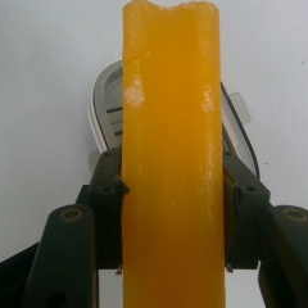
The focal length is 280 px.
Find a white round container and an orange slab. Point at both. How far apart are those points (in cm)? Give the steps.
White round container: pixel (103, 109), depth ≈ 17.3 cm
Orange slab: pixel (170, 159), depth ≈ 8.3 cm
Difference in the image plane ≈ 4.3 cm
Depth difference = 17.3 - 8.3 = 9.0 cm
Straight-line distance = √(difference in the image plane² + depth difference²) = √(4.3² + 9.0²) = 10.0 cm
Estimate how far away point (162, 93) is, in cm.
8.4
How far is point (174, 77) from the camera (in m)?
0.084
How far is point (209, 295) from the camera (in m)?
0.080
